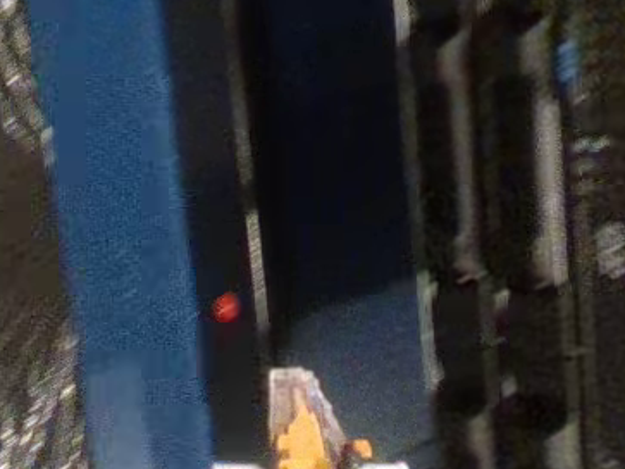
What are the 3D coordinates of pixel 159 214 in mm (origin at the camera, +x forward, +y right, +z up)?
(432, -63, 8)

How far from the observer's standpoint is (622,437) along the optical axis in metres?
0.283

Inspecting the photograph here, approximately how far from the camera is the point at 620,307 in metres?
0.277

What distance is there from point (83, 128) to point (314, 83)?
94 mm

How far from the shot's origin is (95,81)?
1.327ft

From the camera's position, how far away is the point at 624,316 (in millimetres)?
277

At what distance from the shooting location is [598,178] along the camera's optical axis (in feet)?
0.902

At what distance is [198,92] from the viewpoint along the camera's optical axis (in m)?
0.418

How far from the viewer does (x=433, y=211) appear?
1.046 ft

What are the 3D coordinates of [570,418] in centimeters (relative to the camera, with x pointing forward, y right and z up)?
(29.2, 7.2, -5.1)

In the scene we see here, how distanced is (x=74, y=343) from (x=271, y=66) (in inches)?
5.32

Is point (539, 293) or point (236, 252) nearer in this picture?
point (539, 293)

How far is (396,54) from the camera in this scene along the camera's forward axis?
12.59 inches

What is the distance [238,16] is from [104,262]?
11.0 cm

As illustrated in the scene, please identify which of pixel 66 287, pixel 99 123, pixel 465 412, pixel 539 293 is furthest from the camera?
pixel 99 123

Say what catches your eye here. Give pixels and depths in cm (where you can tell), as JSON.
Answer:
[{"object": "red light", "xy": [224, 306], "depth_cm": 43.1}, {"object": "clear plug", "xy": [300, 402]}]

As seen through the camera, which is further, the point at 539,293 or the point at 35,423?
the point at 35,423

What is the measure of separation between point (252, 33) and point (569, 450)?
0.205 m
